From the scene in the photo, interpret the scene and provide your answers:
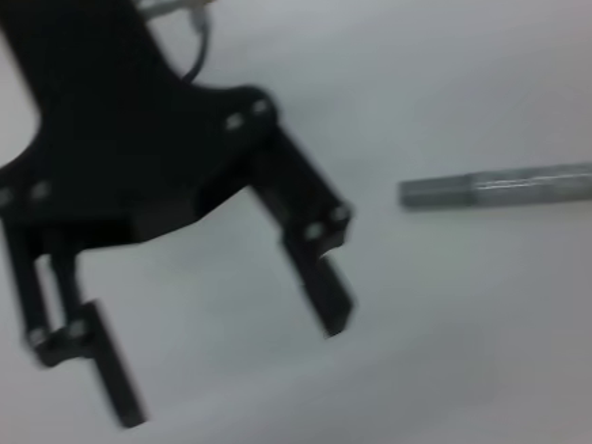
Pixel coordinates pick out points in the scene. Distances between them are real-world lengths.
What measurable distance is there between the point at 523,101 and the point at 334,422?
0.176m

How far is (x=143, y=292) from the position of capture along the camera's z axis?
15.26 inches

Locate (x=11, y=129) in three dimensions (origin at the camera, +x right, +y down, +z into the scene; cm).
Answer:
(-16.0, -5.2, 46.5)

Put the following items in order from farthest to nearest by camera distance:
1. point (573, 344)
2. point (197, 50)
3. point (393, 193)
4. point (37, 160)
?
point (197, 50) > point (393, 193) > point (573, 344) > point (37, 160)

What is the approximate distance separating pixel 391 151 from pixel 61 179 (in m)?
0.207

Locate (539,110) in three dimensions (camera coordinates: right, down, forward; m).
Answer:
(0.114, -0.052, 0.385)

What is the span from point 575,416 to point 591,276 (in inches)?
2.35

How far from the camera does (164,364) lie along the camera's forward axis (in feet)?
1.199

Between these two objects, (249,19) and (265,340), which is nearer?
(265,340)

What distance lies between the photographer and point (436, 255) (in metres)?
0.360

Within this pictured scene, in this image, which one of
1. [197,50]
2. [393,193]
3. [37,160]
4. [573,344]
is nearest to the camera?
[37,160]

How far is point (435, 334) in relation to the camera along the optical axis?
34.2 centimetres

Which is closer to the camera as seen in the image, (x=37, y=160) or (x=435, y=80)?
(x=37, y=160)

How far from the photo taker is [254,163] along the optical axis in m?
0.232

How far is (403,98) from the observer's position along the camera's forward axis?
409 millimetres

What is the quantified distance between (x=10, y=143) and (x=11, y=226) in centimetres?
25.8

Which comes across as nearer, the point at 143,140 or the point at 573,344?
the point at 143,140

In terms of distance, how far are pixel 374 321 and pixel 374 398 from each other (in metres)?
0.034

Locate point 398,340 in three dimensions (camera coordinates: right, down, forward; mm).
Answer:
(43, 50, 345)

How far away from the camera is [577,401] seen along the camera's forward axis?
0.315 metres

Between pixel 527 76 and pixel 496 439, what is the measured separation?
6.97 inches

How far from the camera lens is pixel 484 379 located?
327 millimetres

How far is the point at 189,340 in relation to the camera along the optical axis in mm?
369
